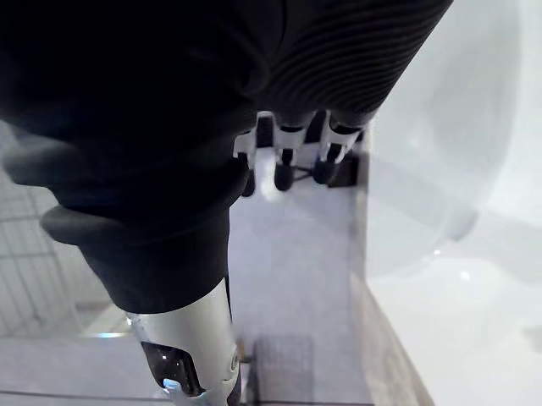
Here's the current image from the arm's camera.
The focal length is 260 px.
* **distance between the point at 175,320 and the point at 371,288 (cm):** 33
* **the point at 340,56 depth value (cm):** 7
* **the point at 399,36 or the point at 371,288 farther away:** point at 371,288
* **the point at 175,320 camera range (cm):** 7
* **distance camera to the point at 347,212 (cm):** 44
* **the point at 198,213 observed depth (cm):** 6
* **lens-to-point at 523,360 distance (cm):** 18
